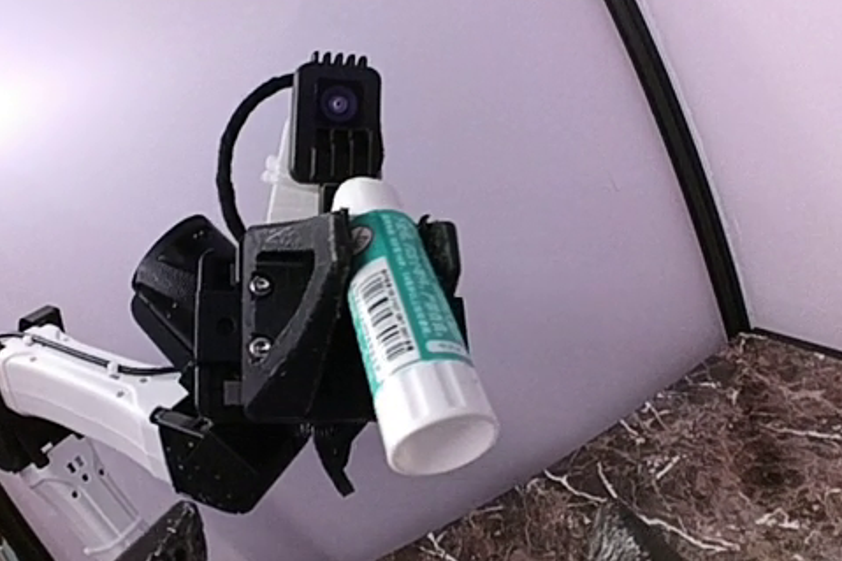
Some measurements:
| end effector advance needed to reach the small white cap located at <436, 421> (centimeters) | 1.6 |
